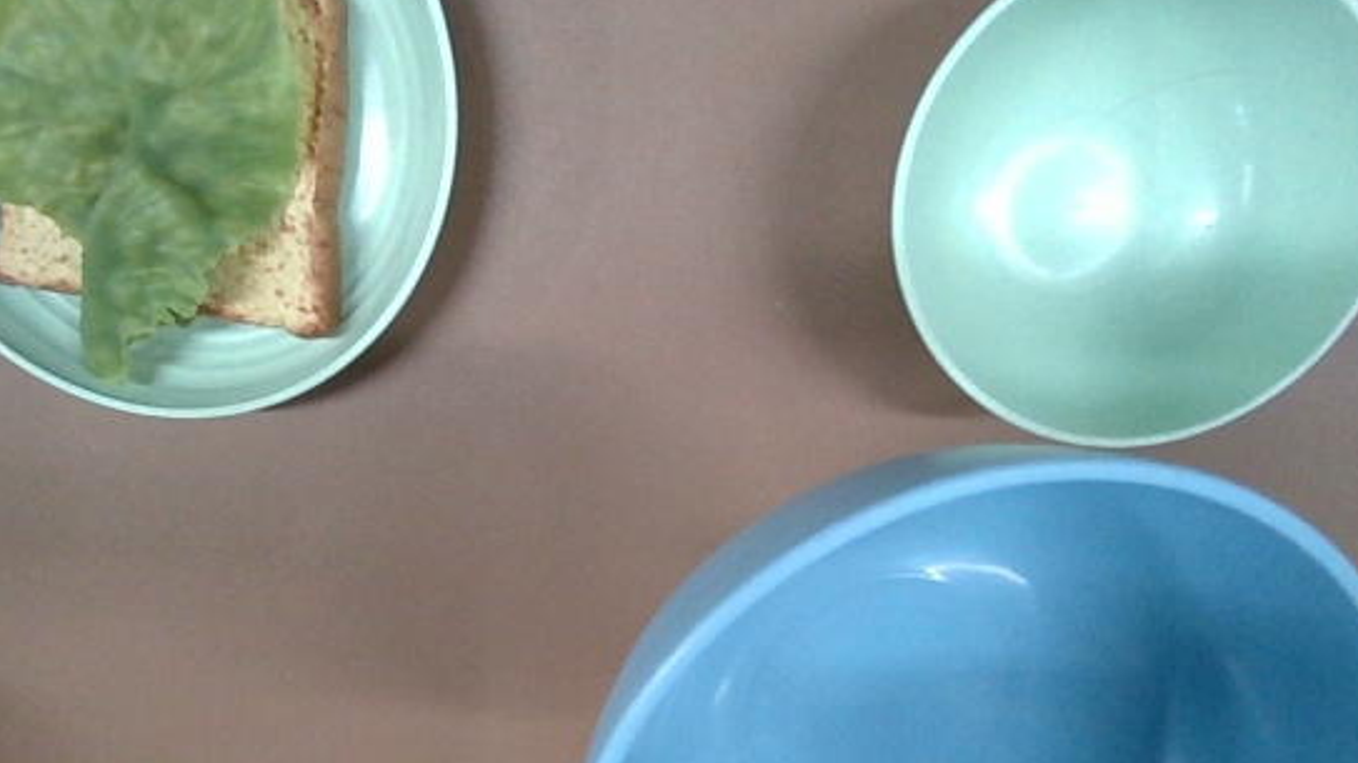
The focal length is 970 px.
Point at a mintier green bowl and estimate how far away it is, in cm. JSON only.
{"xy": [1149, 181], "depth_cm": 30.3}
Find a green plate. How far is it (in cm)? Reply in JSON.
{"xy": [426, 131], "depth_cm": 30.9}
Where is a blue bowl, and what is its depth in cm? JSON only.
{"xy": [1036, 759], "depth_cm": 18.9}
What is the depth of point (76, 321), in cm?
33.9
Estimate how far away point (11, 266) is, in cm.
32.0
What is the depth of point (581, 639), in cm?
37.1
